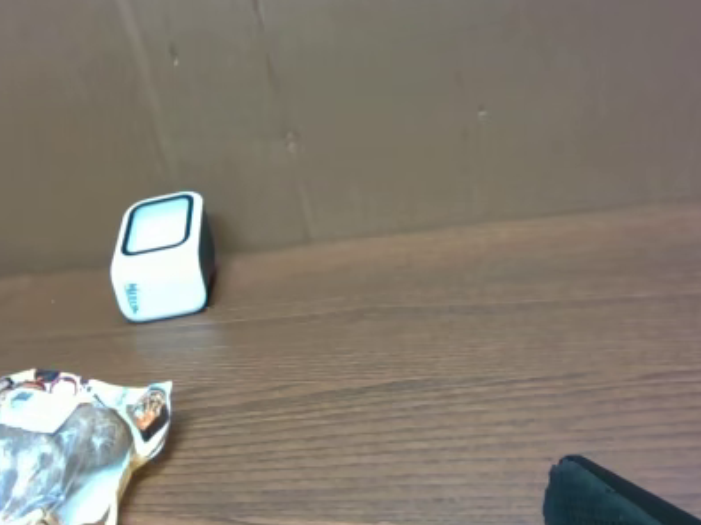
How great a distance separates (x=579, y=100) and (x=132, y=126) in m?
0.45

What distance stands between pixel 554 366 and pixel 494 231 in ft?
0.73

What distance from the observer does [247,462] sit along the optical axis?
356 mm

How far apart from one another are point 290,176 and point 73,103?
0.853 feet

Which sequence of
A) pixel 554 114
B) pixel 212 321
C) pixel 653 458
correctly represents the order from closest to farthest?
pixel 653 458 < pixel 212 321 < pixel 554 114

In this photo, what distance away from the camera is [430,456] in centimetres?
34.1

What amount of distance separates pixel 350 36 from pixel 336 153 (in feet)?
0.38

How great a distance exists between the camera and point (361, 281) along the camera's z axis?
54.8 cm

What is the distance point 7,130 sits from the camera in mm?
641

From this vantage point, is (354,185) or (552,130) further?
(354,185)

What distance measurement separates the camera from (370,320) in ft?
1.60

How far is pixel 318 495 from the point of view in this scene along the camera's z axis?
1.069ft

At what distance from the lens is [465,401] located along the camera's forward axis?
0.38 m

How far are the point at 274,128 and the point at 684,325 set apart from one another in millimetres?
398

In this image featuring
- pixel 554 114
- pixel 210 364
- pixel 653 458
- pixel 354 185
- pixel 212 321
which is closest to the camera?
pixel 653 458

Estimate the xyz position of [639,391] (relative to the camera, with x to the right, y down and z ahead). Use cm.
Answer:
(17.0, 7.7, 36.5)

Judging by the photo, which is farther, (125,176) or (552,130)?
(125,176)

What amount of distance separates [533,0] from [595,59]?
7.6 centimetres

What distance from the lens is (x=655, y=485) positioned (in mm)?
304

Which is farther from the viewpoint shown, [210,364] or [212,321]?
[212,321]

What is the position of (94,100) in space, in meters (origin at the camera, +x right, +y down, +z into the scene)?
(-0.283, -0.181, 0.609)

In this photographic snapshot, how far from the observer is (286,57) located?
1.857 feet

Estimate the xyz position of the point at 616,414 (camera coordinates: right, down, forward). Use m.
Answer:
(0.151, 0.087, 0.351)
